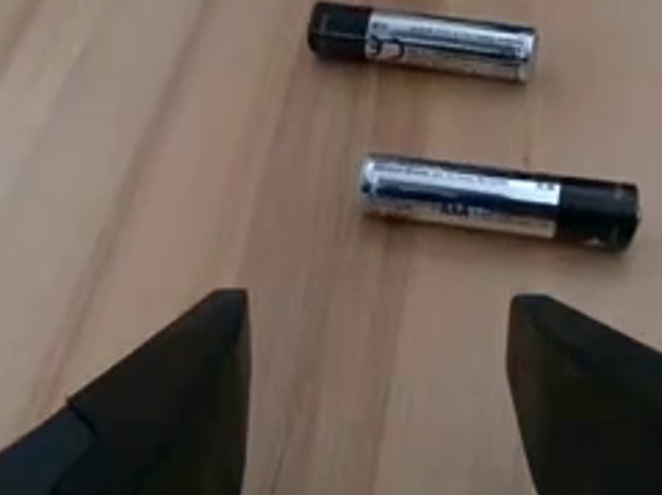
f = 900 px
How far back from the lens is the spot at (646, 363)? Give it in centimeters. 8.7cm
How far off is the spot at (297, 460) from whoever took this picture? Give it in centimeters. 12.6cm
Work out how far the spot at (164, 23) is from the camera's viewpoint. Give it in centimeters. 18.9cm
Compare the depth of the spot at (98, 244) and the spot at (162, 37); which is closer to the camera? the spot at (98, 244)
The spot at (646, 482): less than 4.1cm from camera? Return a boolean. false
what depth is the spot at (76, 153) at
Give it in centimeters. 16.5cm
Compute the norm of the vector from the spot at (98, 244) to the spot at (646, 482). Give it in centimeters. 10.2cm
